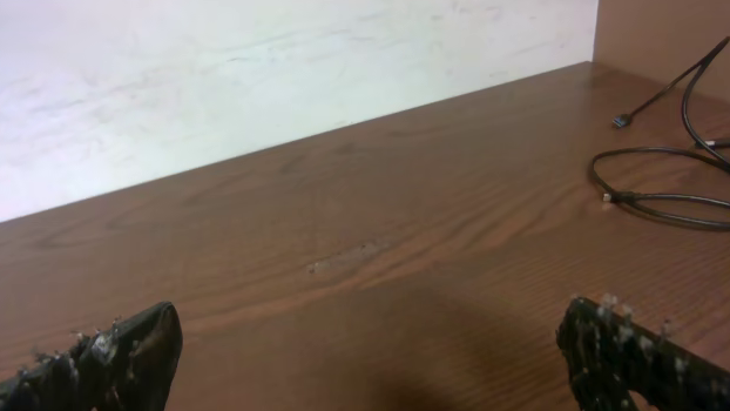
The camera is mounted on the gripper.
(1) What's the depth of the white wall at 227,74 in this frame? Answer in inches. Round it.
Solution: 21
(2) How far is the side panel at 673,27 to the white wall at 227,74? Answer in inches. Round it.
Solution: 25
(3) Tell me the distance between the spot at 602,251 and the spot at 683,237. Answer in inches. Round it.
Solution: 3
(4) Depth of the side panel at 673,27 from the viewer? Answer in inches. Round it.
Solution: 20
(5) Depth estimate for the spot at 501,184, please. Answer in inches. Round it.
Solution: 16
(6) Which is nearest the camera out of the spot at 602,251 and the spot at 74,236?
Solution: spot at 602,251
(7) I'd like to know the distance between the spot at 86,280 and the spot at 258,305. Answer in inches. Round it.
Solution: 9
